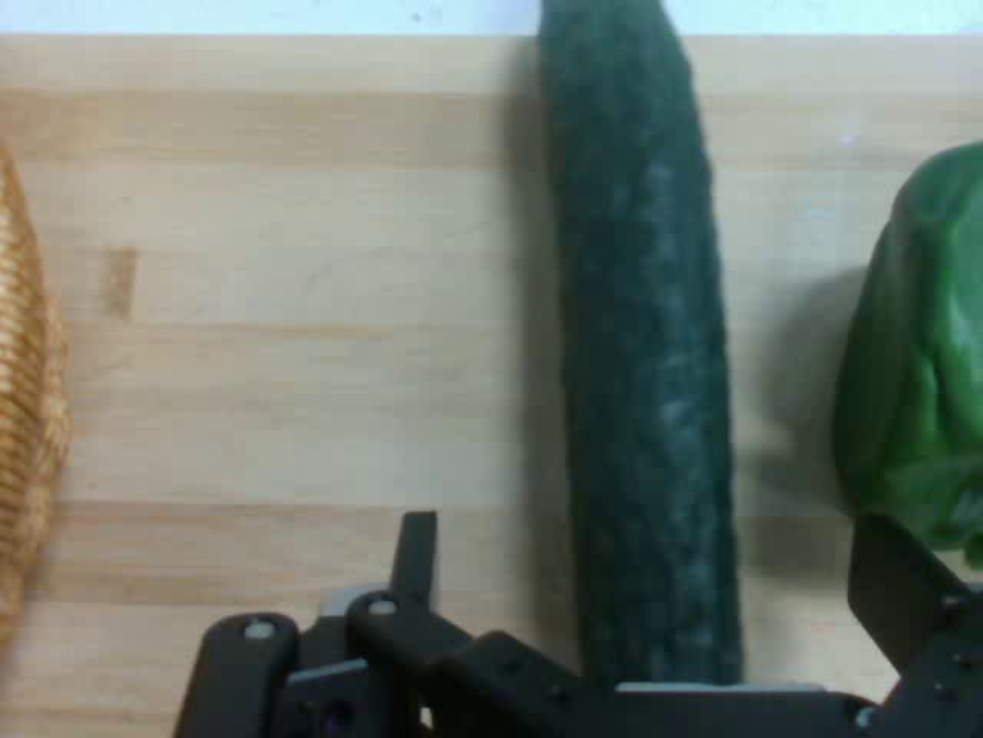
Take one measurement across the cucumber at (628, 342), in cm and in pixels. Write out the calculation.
True span ≈ 3.5 cm
Opposite edges: (564, 347), (724, 336)
Span in pixels = √((724 − 564)² + (347 − 336)²) = 160 px
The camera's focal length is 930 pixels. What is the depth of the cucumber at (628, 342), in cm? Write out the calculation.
Distance = focal length × true span / span in pixels = 930 × 3.5 / 160 = 20.3 cm
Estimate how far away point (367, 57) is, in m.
0.267
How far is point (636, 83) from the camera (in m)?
0.214
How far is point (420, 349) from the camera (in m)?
0.239
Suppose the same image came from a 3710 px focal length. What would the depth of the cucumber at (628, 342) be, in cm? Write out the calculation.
Distance = focal length × true span / span in pixels = 3710 × 3.5 / 160 = 81.2 cm
